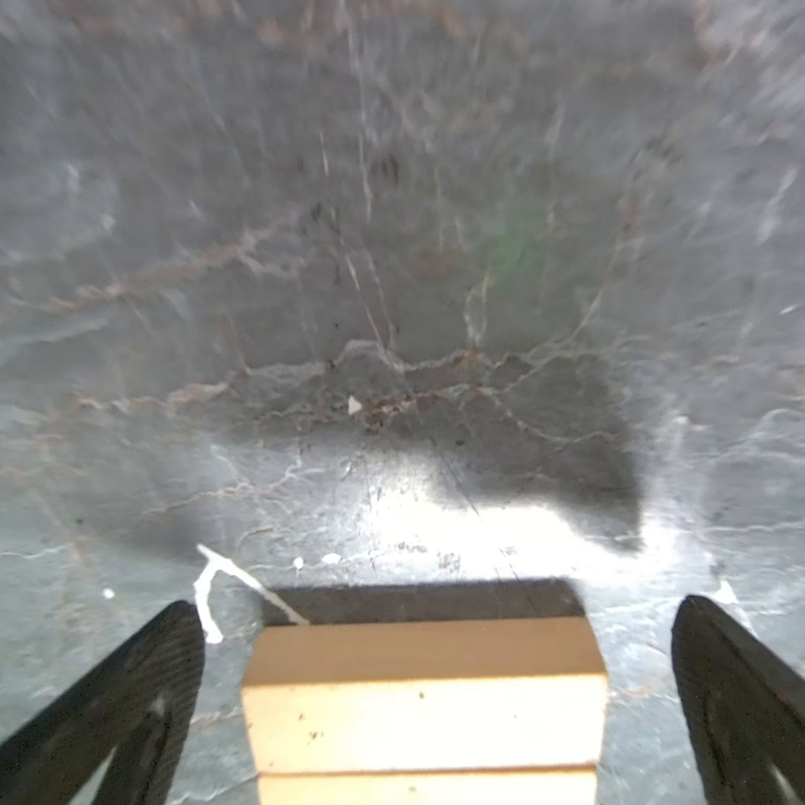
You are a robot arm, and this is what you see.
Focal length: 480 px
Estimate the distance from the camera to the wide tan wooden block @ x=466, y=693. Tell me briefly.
Roughly 9.9 cm.

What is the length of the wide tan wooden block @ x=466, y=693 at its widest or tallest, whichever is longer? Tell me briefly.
About 7.5 cm.

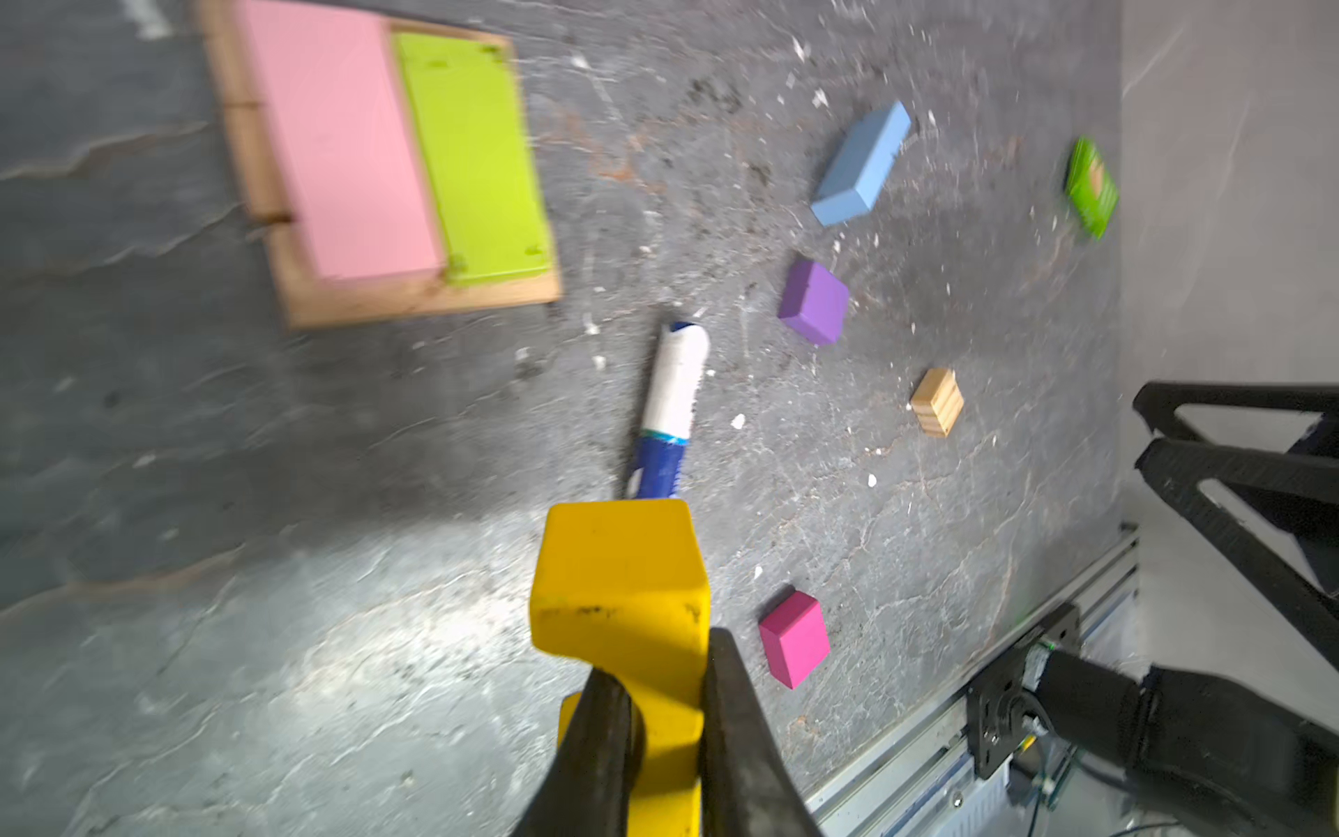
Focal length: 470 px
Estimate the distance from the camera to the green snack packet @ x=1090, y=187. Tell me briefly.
Roughly 42.8 cm.

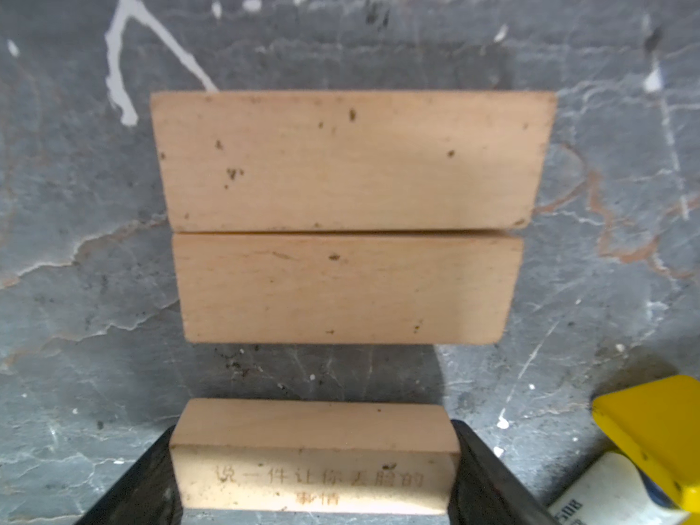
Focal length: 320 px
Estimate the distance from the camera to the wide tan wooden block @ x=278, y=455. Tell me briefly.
Roughly 8.1 cm.

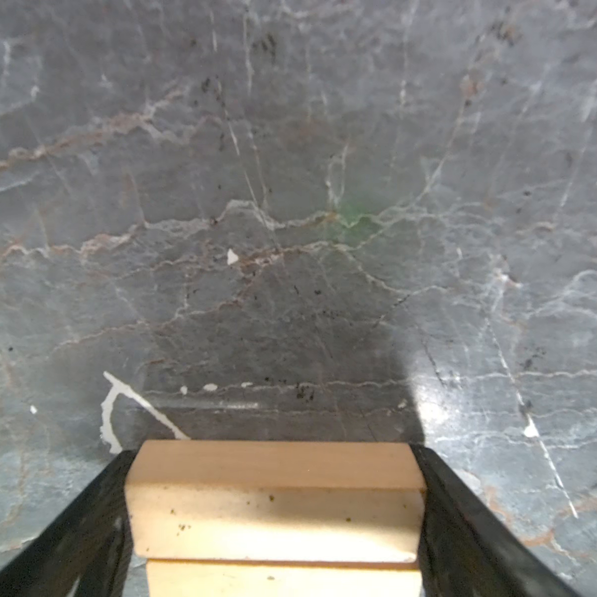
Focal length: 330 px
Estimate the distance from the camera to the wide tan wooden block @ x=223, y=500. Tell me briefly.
Roughly 8.3 cm.

